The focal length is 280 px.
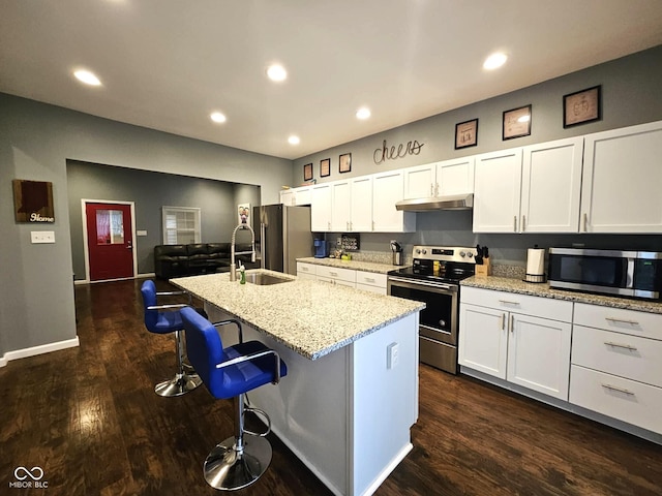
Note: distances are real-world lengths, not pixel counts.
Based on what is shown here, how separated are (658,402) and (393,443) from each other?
5.38 ft

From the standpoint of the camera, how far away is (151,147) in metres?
3.57

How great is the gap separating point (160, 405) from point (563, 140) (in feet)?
12.3

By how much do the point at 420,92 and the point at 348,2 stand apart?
1.31 metres

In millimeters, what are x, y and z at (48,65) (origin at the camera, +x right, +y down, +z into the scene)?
(-2244, -1448, 2191)

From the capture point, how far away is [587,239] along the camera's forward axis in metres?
2.30

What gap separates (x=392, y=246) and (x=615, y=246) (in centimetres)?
201

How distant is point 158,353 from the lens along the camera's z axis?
3.00 m

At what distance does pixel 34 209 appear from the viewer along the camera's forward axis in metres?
2.86

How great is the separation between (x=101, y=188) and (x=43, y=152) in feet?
15.0

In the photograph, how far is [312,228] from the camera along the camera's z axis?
443 centimetres

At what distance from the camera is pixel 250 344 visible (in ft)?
5.51

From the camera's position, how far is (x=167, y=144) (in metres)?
3.69

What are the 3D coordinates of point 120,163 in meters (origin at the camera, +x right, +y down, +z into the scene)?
(-2.57, -1.03, 3.37)

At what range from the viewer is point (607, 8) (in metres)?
1.65

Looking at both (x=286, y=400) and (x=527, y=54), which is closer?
(x=286, y=400)

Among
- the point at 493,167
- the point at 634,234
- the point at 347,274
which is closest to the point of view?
the point at 634,234

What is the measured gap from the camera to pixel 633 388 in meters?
1.74

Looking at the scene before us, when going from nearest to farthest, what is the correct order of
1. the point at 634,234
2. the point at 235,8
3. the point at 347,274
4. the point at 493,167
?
the point at 235,8 < the point at 634,234 < the point at 493,167 < the point at 347,274

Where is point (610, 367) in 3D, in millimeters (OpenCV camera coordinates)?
(1834, 783, 1811)

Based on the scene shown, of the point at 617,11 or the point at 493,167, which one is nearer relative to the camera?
the point at 617,11

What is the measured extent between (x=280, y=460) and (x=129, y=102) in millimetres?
3471

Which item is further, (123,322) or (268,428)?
(123,322)
